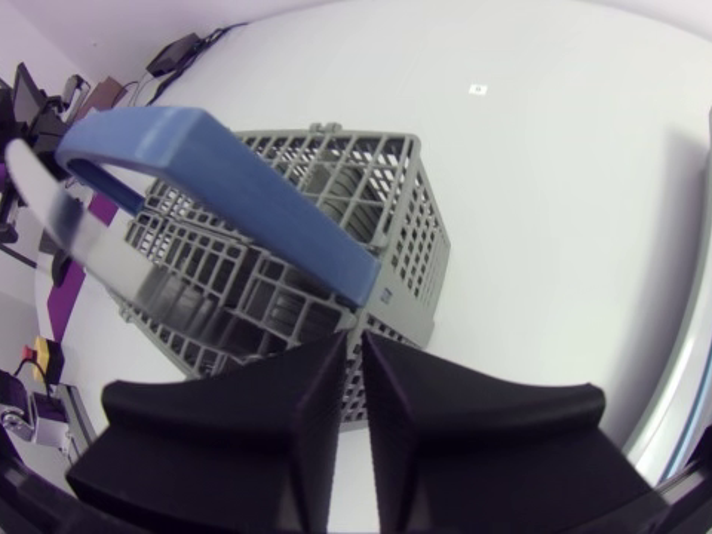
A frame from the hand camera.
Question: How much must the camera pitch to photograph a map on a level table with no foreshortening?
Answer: About 33°

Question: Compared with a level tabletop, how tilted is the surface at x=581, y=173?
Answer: About 0°

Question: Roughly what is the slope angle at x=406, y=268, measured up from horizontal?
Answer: About 90°

